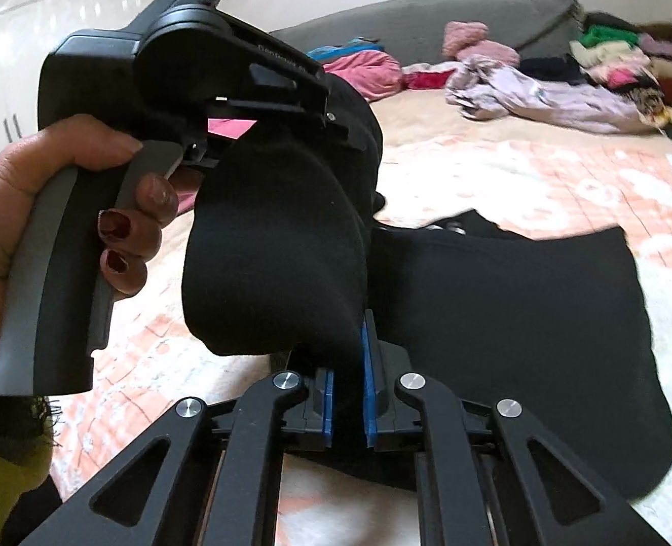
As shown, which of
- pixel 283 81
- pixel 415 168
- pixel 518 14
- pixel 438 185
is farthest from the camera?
pixel 518 14

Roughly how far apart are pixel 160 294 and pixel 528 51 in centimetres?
201.8

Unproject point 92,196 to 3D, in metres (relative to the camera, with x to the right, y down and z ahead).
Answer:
(-0.086, -0.024, 0.083)

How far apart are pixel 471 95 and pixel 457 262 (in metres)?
0.737

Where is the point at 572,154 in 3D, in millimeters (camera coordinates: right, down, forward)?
(421, -200, 406)

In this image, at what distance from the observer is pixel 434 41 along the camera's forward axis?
4.659 ft

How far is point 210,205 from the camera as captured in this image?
0.108m

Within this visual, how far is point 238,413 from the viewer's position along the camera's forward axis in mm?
69

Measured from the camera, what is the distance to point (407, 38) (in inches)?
58.31

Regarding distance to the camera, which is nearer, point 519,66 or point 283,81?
point 283,81

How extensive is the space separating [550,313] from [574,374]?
0.165ft

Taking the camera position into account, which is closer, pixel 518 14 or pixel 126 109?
pixel 126 109

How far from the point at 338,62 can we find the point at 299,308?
1533mm

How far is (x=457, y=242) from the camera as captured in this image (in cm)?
25.3

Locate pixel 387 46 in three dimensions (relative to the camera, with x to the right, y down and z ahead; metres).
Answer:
(0.316, -1.400, 1.556)

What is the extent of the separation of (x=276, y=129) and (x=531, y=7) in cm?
206.4

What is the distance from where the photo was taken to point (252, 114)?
12.8 cm

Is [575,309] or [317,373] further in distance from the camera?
[575,309]

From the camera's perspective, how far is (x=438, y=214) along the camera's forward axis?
1.139ft

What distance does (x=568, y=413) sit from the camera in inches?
4.77

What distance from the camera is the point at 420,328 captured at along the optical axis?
0.199 metres

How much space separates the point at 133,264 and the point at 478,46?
69.90 inches

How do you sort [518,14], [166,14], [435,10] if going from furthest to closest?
[435,10], [518,14], [166,14]
